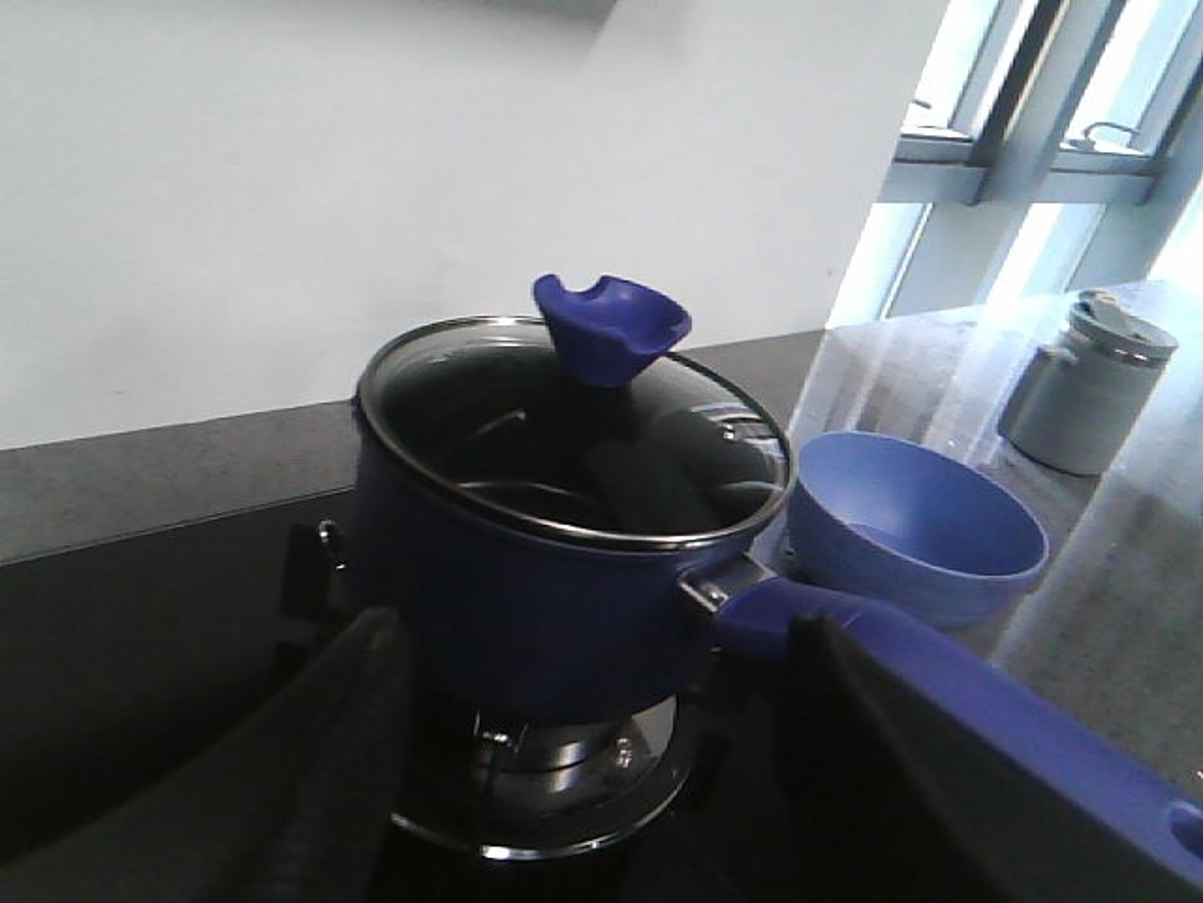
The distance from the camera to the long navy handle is 22.4 centimetres.
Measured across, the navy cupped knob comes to 4.9 centimetres.
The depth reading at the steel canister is 74.1 centimetres.
